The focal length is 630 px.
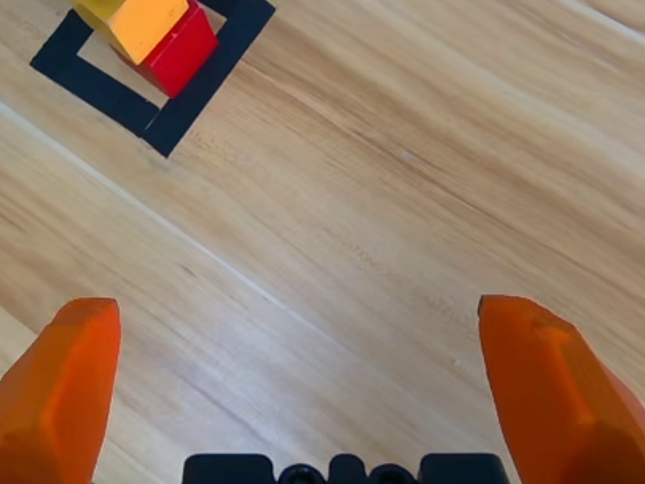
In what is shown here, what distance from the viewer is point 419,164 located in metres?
0.332

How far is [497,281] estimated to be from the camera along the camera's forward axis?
0.320 meters

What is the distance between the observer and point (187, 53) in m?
0.324

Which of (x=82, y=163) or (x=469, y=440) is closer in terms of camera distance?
(x=469, y=440)

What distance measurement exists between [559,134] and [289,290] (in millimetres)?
160

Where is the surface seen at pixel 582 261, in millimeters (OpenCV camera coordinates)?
(129, 10, 320)

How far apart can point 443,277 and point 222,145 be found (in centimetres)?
13.6

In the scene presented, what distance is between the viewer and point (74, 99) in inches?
13.67

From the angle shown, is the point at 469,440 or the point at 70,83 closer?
the point at 469,440

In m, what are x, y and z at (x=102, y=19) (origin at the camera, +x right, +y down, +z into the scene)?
(-0.094, -0.095, 0.266)

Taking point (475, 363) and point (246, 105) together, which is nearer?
point (475, 363)

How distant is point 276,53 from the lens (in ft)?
1.135

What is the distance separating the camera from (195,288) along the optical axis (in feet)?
1.070

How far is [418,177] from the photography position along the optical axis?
13.02 inches

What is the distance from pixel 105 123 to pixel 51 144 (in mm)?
33

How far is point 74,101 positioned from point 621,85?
29.2cm

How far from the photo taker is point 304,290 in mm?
323

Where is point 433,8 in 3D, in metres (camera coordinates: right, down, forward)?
(0.059, -0.124, 0.346)

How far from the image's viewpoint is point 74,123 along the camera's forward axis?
34.5cm

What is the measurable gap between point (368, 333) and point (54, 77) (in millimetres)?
227

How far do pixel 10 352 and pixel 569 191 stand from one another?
30.6cm
